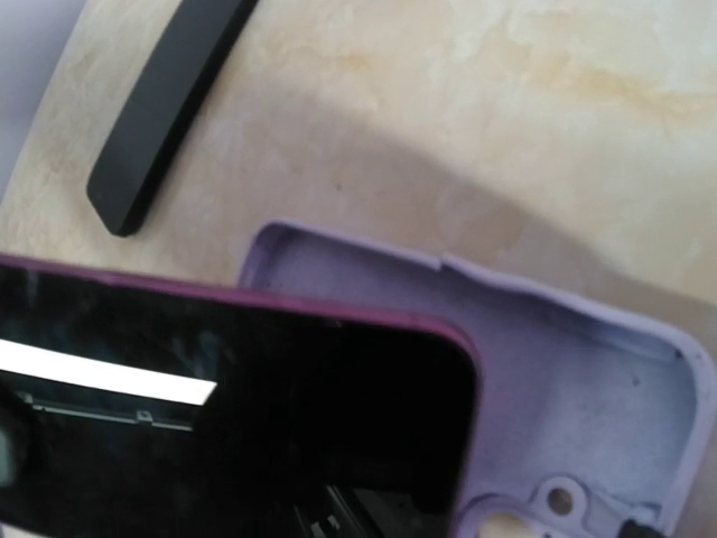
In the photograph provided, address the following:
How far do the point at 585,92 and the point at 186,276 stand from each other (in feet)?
0.57

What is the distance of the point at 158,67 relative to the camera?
0.959ft

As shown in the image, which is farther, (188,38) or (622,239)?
(188,38)

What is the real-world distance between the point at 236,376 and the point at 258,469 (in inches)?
0.80

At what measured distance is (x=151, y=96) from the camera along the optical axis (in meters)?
0.29

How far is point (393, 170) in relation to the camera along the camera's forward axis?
176mm

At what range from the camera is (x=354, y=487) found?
0.360 feet

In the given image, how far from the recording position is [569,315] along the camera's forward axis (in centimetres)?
12.7

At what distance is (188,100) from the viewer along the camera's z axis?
262 mm

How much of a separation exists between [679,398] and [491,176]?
75 millimetres

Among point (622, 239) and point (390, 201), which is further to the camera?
point (390, 201)

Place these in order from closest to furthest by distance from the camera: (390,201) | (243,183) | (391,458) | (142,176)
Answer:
(391,458) → (390,201) → (243,183) → (142,176)

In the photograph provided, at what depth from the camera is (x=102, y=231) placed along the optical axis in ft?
1.03

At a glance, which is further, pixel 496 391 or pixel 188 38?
pixel 188 38

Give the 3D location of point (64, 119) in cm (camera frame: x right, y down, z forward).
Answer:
(-23.1, -12.0, 42.0)

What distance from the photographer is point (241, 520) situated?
0.376 feet

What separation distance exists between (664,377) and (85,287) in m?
0.12

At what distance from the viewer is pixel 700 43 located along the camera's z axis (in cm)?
12.0

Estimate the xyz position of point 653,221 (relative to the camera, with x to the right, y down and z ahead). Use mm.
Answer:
(68, -11, 121)

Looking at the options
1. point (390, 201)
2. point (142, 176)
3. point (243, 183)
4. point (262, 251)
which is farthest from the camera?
point (142, 176)

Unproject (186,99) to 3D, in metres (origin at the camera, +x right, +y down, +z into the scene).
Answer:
(-0.080, -0.081, 0.262)

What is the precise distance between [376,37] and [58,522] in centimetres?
18.0

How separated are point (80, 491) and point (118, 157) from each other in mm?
221
